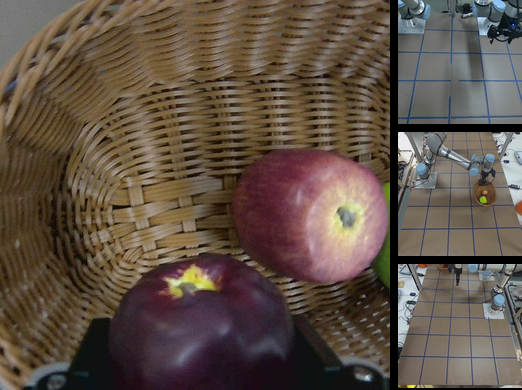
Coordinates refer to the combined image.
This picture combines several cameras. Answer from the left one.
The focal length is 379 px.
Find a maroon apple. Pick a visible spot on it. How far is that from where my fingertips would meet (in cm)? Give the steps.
Where the fingertips would meet: pixel (196, 331), depth ≈ 16.0 cm
Maroon apple: pixel (199, 327), depth ≈ 12.6 cm
Forward = object depth − fingertip depth = 12.6 − 16.0 = -3.4 cm
Right of the fingertips ≈ -0.1 cm
Down from the fingertips ≈ -1.4 cm
Total distance = √(forward² + right² + down²) = √((-3.4)² + (-0.1)² + (-1.4)²) = 3.7 cm
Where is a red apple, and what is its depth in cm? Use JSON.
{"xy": [309, 213], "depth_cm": 18.3}
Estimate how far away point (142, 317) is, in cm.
13.3
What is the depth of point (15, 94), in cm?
16.0
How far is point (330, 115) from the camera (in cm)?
24.8
